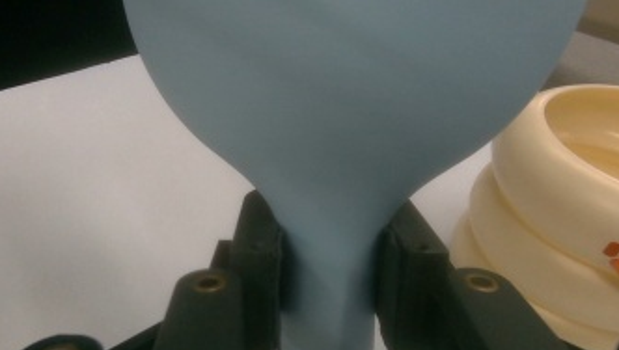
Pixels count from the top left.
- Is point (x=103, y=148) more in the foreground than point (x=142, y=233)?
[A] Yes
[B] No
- B
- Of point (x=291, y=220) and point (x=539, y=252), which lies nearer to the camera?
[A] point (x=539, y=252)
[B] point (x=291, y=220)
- B
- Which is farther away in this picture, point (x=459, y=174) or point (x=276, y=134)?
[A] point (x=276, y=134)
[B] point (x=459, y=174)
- B
